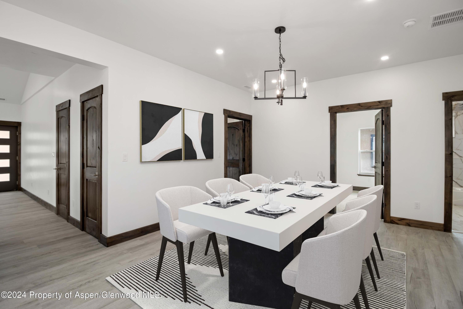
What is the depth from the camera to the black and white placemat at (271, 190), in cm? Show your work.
Edges: (252, 189), (282, 190)
Actual size across the view: about 32.3 cm
Apparent size = sqrt((282 - 252)^2 + (190 - 189)^2) = 30 px
Focal length: about 230 px
Depth = focal length * actual size / apparent size = 230 * 32.3 / 30 = 247.6 cm
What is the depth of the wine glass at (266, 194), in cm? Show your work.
Edges: (265, 183), (265, 203)
Actual size across the view: about 15.9 cm
Apparent size = 203 - 183 = 20 px
Depth = focal length * actual size / apparent size = 230 * 15.9 / 20 = 182.8 cm
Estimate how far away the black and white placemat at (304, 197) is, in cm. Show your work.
Edges: (286, 196), (317, 196)
Actual size across the view: about 28.8 cm
Apparent size = 317 - 286 = 31 px
Depth = focal length * actual size / apparent size = 230 * 28.8 / 31 = 213.7 cm
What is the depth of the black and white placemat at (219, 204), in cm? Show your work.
Edges: (203, 203), (248, 200)
Actual size across the view: about 36.6 cm
Apparent size = sqrt((248 - 203)^2 + (203 - 200)^2) = 45 px
Depth = focal length * actual size / apparent size = 230 * 36.6 / 45 = 187.1 cm
